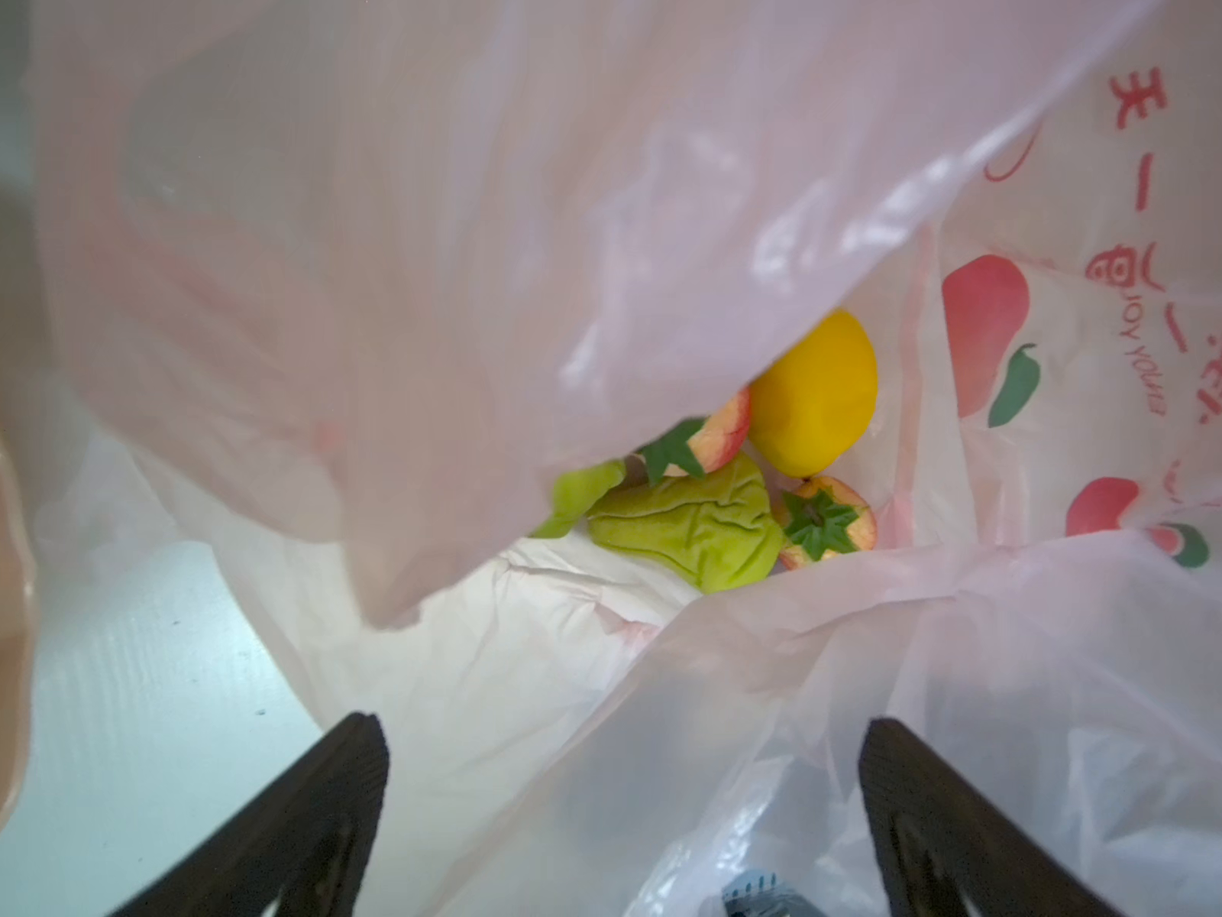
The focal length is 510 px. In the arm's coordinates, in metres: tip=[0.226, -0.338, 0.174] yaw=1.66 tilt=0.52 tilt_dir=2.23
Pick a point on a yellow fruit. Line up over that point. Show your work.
Yellow fruit: at (813, 396)
Going straight down, the gripper lands at: (491, 537)
Error right in the image ≈ 0.144 m
Error up in the image ≈ 0.048 m
Image right, in the arm's axes = (cos(yaw), sin(yaw)) = (cos(1.66), sin(1.66)) = (-0.089, 0.996)
Image up, in the arm's axes = (-sin(yaw), cos(yaw)) = (-0.996, -0.089)
Move = error right × image right + error up × image up = 0.144 × (-0.089, 0.996) + 0.048 × (-0.996, -0.089) = (-0.061, 0.139) m
New position = tip + move = (0.226, -0.338) + (-0.061, 0.139) = (0.165, -0.199) m
Length of the move = √((-0.061)² + 0.139²) = 0.152 m
Lined up before the move (within 0.02 m)? 0.152 ≥ 0.02, so no
